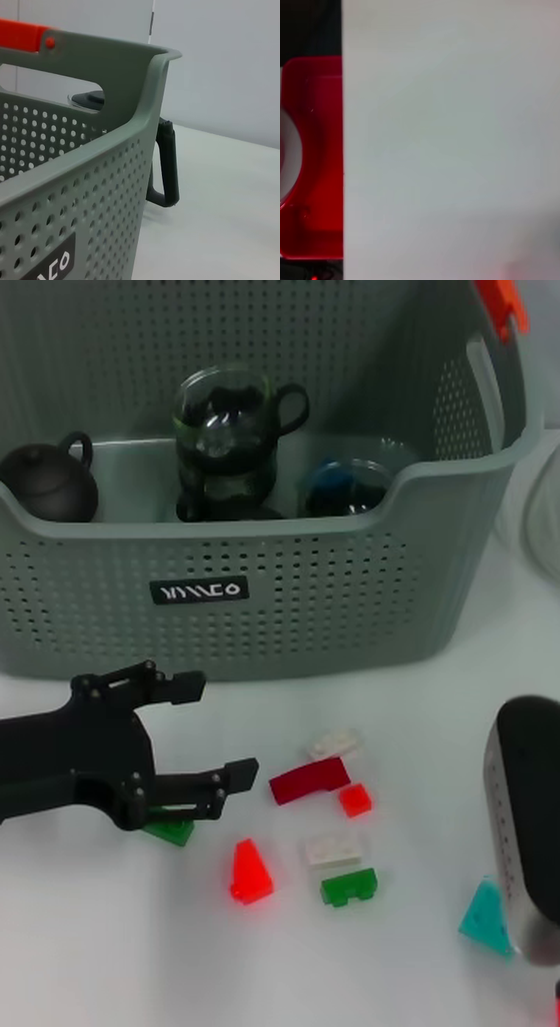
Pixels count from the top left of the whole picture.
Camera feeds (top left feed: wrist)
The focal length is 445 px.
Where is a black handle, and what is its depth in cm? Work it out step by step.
Location: (167, 163)
Endpoints: (161, 206), (173, 129)
Span in the image = √((173 − 161)² + (206 − 129)²) = 78 px
Real span ≈ 8.4 cm
Depth = focal length × real span ÷ span in the image = 445 × 8.4 ÷ 78 = 47.9 cm
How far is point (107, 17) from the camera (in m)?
0.716
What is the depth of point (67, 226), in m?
0.207
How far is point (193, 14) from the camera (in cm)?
83.6
